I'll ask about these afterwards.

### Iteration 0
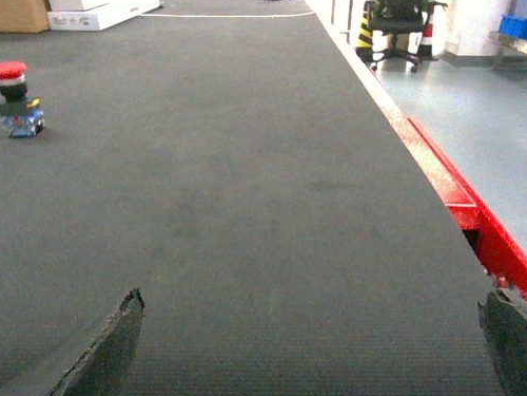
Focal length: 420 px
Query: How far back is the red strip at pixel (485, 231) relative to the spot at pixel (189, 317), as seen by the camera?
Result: That's about 0.097 m.
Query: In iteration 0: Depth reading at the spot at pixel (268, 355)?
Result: Estimated at 0.248 m.

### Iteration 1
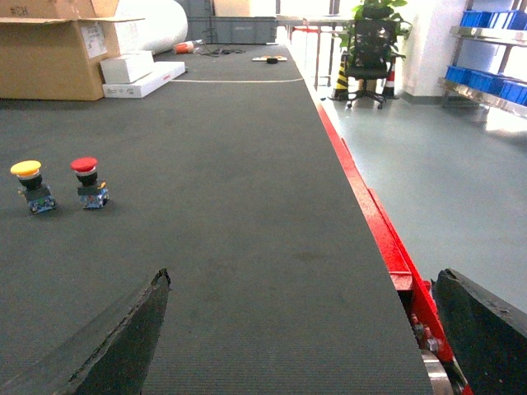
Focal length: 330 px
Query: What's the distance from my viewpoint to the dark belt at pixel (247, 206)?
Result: 0.551 m, roughly.
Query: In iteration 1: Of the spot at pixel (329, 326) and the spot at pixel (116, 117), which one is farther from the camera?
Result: That's the spot at pixel (116, 117).

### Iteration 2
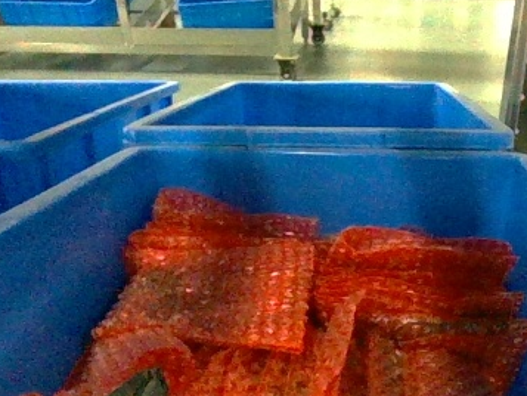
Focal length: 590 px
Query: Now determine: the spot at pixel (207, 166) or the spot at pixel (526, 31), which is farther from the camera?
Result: It would be the spot at pixel (526, 31).
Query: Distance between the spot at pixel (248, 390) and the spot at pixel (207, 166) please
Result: Close to 0.247 m.
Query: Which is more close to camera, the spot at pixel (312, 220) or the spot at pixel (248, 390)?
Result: The spot at pixel (248, 390) sits closer.
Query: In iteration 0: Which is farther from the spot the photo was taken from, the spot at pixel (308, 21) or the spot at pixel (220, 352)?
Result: That would be the spot at pixel (308, 21).
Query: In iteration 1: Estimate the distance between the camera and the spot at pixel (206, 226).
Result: The depth is 0.499 m.
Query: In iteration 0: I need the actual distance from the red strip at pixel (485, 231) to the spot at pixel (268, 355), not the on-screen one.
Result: Roughly 0.228 m.
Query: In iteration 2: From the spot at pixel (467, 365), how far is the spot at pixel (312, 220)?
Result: Somewhere around 0.171 m.
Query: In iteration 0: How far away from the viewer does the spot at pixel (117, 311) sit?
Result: Estimated at 0.089 m.
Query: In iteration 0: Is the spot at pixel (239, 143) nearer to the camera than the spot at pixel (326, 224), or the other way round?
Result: Closer: the spot at pixel (326, 224)
